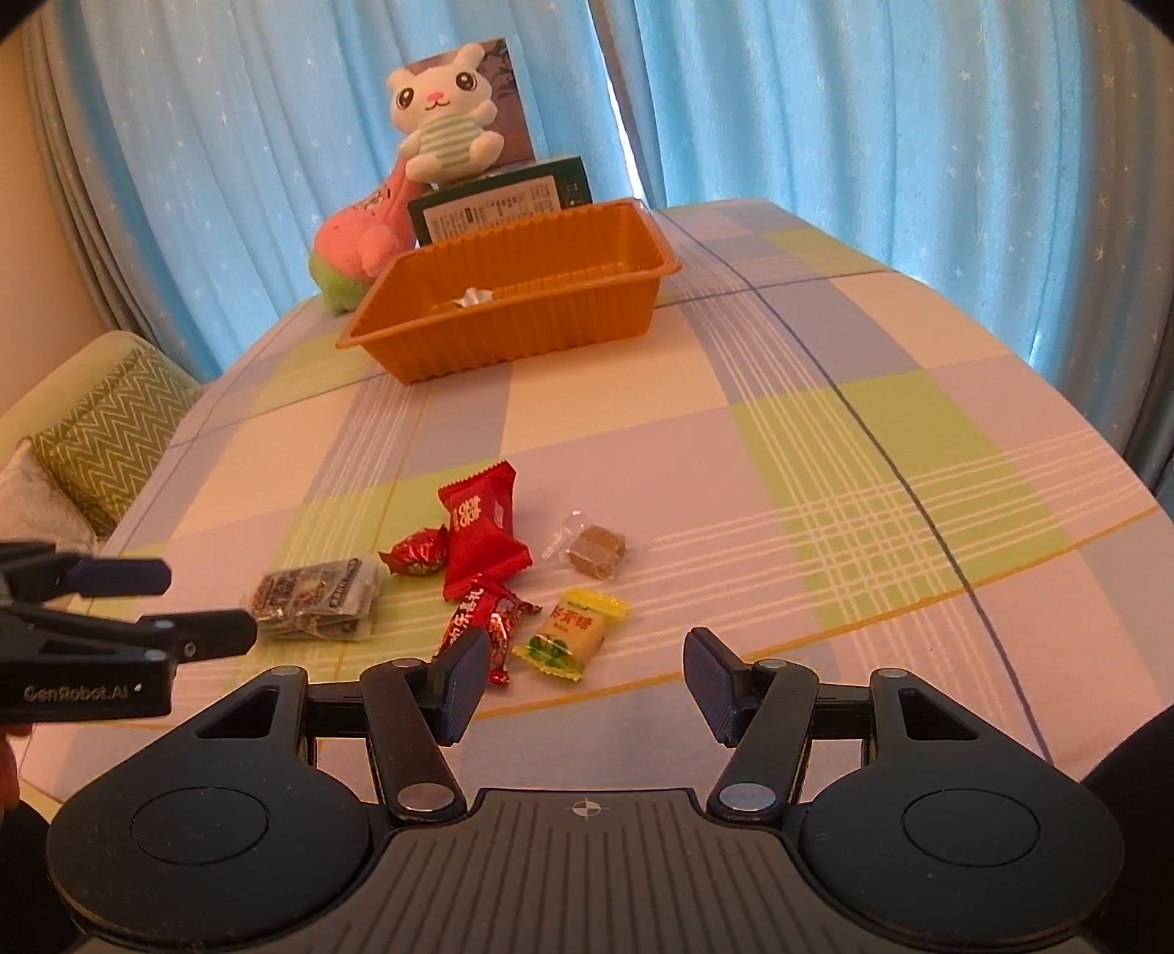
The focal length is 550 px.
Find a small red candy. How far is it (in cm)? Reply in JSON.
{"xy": [416, 553], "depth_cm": 26.5}
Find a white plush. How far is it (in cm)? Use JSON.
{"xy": [444, 118], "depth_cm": 50.1}
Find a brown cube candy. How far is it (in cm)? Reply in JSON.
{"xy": [594, 551], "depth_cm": 25.2}
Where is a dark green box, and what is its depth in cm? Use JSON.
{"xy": [507, 197], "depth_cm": 54.5}
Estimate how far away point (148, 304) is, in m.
1.11
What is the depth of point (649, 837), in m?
0.05
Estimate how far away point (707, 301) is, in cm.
45.6
